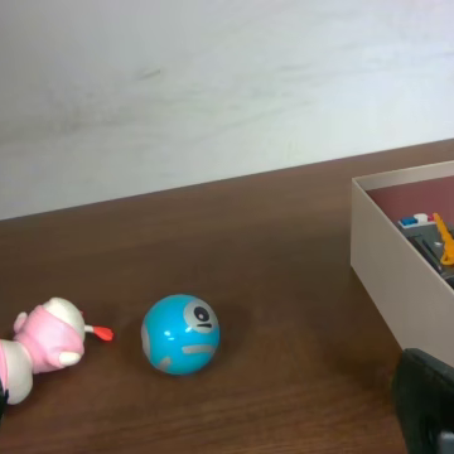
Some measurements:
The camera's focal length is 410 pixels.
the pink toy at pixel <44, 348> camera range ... 12.6 inches
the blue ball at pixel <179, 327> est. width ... 2.2 inches
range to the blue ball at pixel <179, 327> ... 11.3 inches
